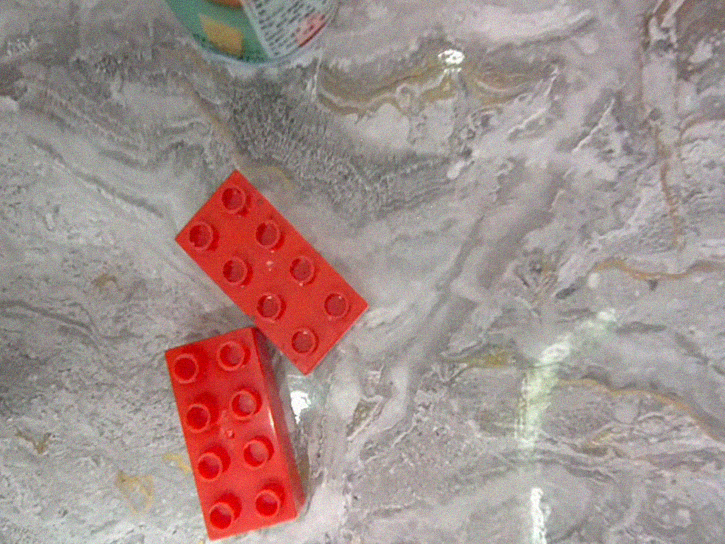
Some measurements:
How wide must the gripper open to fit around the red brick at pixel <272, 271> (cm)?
Around 3.2 cm.

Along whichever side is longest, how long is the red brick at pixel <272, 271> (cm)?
Around 6.4 cm.

